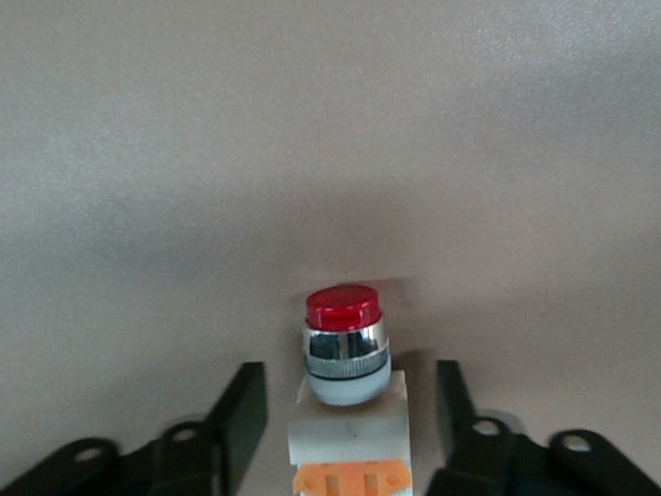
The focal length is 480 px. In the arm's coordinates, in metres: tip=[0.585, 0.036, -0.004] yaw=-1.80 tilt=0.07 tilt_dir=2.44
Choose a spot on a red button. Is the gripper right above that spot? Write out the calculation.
Red button: pixel (348, 398)
Going straight down, the gripper lands at: (351, 385)
Gap right in the image: about 0.001 m
Gap up in the image: about 0.004 m
Image right, in the arm's axes = (cos(yaw), sin(yaw)) = (cos(-1.80), sin(-1.80)) = (-0.227, -0.974)
Image up, in the arm's axes = (-sin(yaw), cos(yaw)) = (0.974, -0.227)
Move = gap right * image right + gap up * image up = 0.001 * (-0.227, -0.974) + 0.004 * (0.974, -0.227) = (0.004, -0.002) m
Target = tip + move = (0.585, 0.036) + (0.004, -0.002) = (0.589, 0.034) m
Distance to move = sqrt(0.004^2 + (-0.002)^2) = 0.004 m
Lined up (within 0.02 m)? 0.004 < 0.02, so yes
